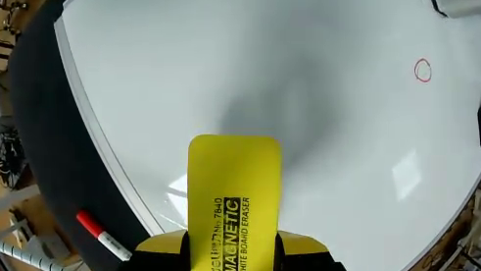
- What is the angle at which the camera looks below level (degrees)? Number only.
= 85
